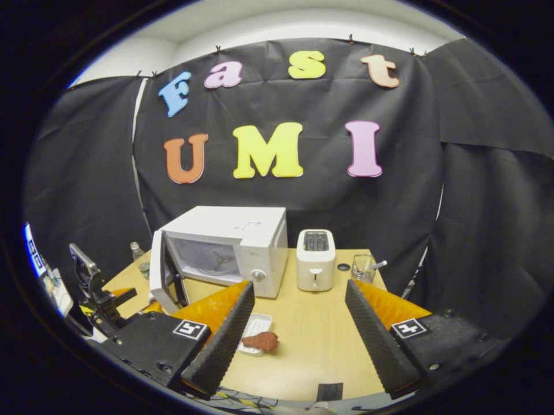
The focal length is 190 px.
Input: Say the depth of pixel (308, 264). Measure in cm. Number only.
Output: 54.8
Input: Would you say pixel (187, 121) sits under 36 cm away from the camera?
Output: no
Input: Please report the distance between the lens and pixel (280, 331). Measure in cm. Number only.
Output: 41.5
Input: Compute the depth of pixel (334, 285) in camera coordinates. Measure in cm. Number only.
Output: 60.4
